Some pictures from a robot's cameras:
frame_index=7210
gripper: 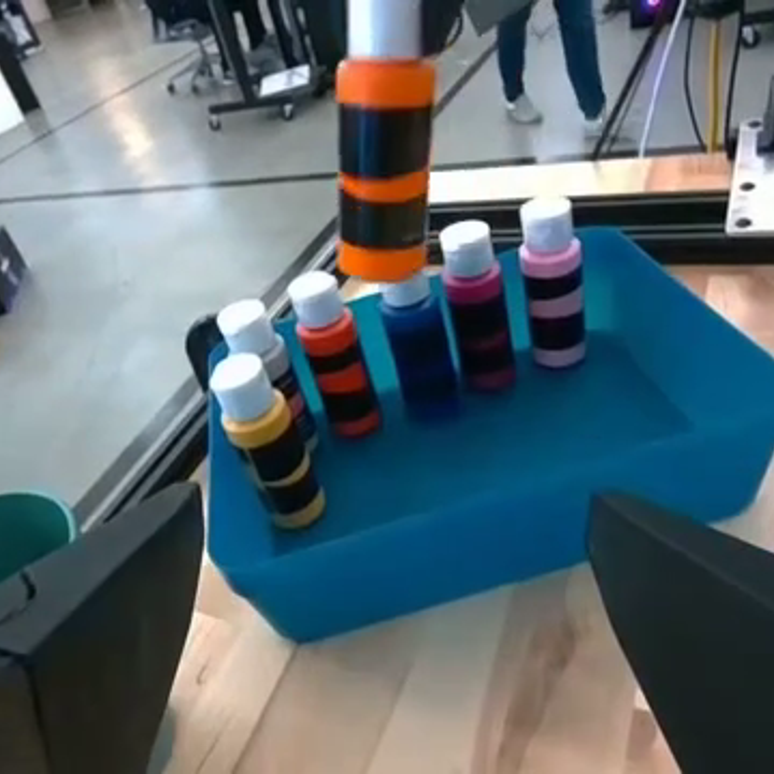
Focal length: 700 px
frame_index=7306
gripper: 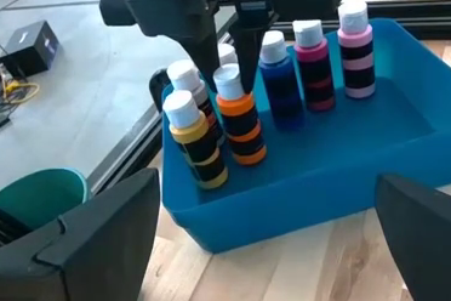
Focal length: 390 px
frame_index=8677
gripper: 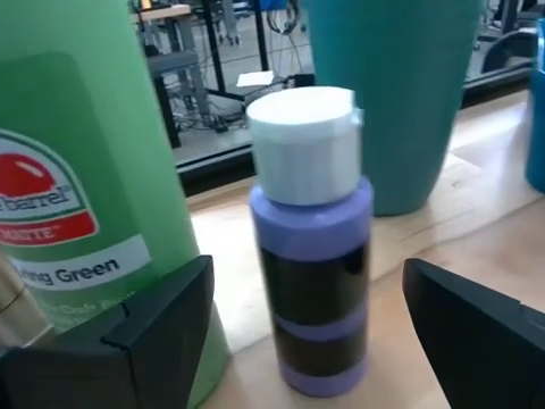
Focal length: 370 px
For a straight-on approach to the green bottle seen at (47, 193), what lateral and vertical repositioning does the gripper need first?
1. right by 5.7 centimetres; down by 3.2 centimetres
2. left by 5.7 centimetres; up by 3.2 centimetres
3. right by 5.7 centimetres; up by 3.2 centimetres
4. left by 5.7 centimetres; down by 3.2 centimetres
2.
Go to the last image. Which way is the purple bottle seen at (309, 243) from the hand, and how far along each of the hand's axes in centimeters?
Left by 0.2 centimetres; up by 1.6 centimetres; back by 1.3 centimetres
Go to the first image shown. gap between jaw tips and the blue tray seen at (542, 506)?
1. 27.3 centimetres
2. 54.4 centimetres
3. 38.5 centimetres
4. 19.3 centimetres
4.
